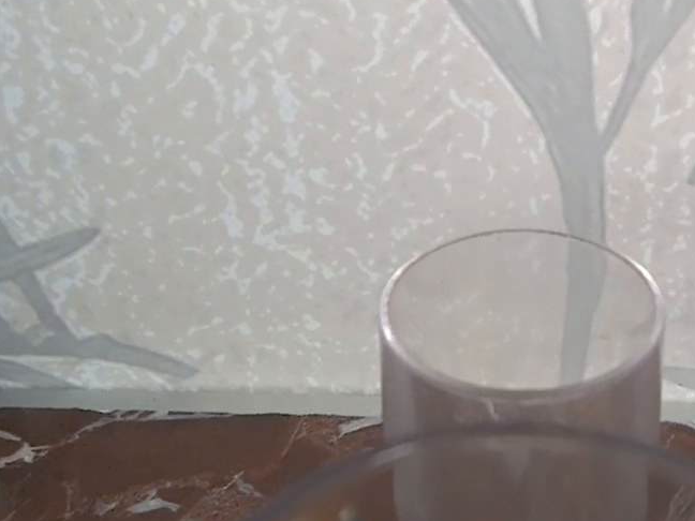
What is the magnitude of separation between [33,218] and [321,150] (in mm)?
176

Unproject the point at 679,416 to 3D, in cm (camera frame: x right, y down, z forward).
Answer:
(19.4, 8.7, 40.4)

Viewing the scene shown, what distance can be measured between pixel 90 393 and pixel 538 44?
346mm

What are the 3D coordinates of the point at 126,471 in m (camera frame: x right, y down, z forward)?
(-0.108, 0.100, 0.434)

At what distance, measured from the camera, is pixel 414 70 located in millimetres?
385

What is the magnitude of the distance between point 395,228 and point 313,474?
5.10 inches

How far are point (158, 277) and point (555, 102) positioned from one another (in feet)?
0.849

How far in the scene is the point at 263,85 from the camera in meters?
0.409

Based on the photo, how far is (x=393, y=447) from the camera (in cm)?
12.0

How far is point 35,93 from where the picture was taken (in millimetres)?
441

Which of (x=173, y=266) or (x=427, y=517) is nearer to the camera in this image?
(x=427, y=517)

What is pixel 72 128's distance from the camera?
446 millimetres

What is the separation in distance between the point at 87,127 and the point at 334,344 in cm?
18.3

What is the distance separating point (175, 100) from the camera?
1.393 ft

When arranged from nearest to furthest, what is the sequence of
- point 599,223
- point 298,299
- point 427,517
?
point 427,517, point 599,223, point 298,299

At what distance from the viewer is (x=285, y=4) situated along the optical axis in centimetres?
38.5

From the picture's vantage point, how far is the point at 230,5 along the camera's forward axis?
0.393 m

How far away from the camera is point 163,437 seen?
1.480 ft

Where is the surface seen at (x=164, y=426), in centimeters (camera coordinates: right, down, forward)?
(-9.6, 8.4, 46.1)

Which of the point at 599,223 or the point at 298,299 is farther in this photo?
the point at 298,299

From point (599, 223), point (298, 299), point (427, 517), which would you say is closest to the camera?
point (427, 517)

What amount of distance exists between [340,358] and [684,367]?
21.6 cm
